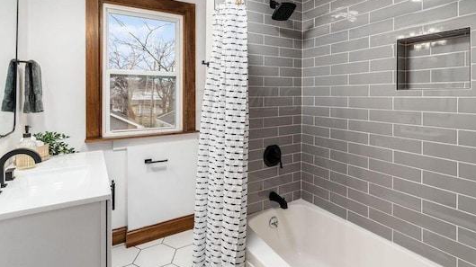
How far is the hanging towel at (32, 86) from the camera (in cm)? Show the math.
Endpoints: (33, 60), (33, 113)
Real size ≈ 38.4 cm
Size in pixels = 113 - 60 = 53 px
Focal length ≈ 240 px
Distance = focal length * real size / size in pixels = 240 * 38.4 / 53 = 173.9 cm
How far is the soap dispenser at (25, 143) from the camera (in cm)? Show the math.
Endpoints: (27, 125), (24, 169)
Real size ≈ 27.6 cm
Size in pixels = sqrt((27 - 24)^2 + (169 - 125)^2) = 44 px
Distance = focal length * real size / size in pixels = 240 * 27.6 / 44 = 150.5 cm
